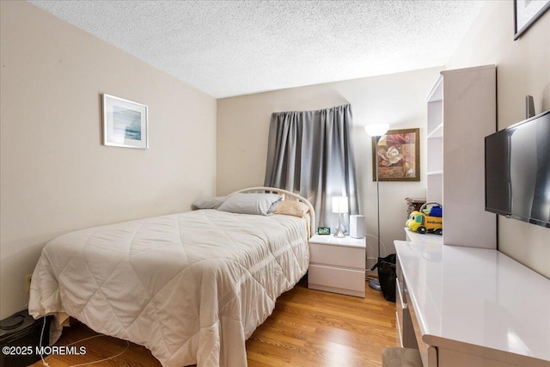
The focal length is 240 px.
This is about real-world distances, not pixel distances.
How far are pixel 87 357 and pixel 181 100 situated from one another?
2770 mm

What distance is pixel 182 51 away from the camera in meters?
2.43

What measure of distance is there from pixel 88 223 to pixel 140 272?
128 centimetres

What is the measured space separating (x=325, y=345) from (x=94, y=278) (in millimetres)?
1566

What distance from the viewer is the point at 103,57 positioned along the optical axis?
7.42 ft

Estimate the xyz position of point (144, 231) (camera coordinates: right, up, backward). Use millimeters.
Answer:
(-993, -367, -1830)

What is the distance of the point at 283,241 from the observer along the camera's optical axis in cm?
208

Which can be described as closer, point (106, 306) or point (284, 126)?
point (106, 306)

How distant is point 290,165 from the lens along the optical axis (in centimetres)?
324

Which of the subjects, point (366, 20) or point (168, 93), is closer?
point (366, 20)

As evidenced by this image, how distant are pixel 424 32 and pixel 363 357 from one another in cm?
261

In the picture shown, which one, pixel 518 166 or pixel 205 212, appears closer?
pixel 518 166

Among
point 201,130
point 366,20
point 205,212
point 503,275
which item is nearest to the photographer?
point 503,275

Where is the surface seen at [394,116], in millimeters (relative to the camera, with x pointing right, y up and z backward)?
(1428, 798, -2859)

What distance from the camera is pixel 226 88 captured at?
3.42 metres

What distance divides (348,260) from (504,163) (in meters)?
1.59

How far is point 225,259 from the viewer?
1306 mm

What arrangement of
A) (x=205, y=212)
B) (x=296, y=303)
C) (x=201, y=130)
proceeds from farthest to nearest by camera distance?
(x=201, y=130) → (x=205, y=212) → (x=296, y=303)

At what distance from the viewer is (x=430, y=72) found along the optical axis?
2719mm

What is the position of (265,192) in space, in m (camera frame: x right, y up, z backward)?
(-0.14, -0.12, -3.41)

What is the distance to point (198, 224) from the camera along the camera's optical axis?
83.4 inches

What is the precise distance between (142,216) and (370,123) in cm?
289

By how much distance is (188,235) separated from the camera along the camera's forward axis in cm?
170
